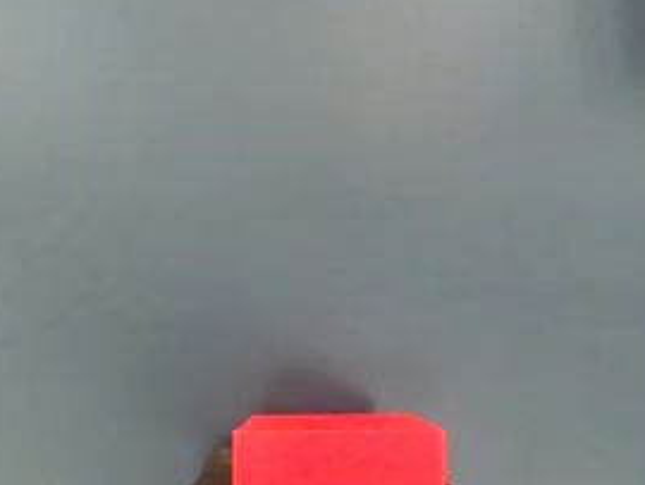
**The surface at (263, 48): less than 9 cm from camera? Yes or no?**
no

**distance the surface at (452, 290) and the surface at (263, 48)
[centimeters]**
roughly 6.4 cm

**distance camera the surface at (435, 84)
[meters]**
Roughly 0.183 m from the viewpoint.

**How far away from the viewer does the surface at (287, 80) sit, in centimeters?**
I'd say 17.7 cm.

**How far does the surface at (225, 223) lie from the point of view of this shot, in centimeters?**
The depth is 17.0 cm.

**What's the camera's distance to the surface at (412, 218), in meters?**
About 0.177 m from the camera.

